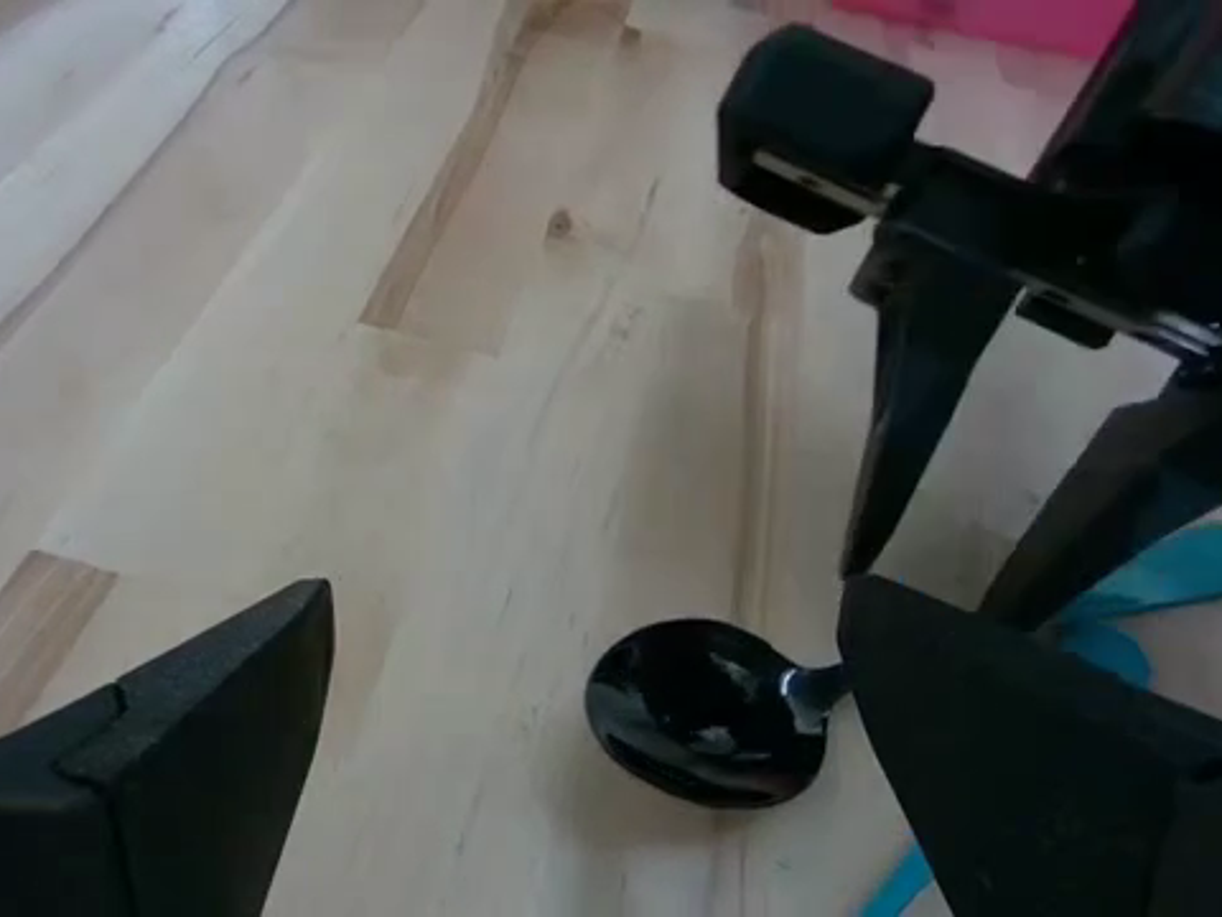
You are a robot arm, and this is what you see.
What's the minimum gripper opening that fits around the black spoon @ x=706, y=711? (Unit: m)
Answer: 0.050
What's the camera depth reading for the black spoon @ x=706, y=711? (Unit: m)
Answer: 0.158
